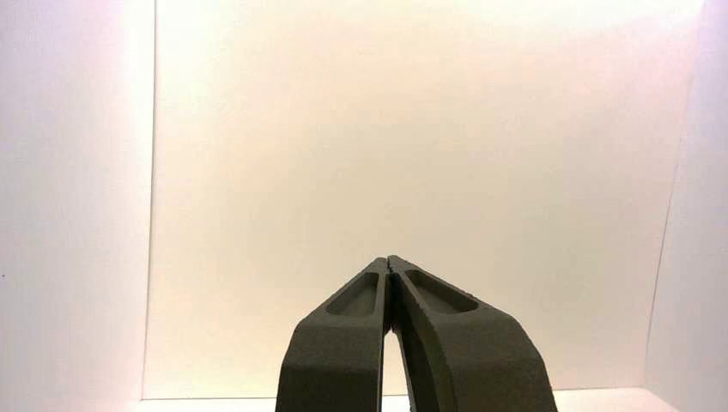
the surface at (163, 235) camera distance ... 680 mm.
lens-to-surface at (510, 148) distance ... 772 mm.
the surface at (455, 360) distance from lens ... 71 mm.
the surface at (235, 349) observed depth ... 722 mm.
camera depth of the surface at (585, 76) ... 778 mm.
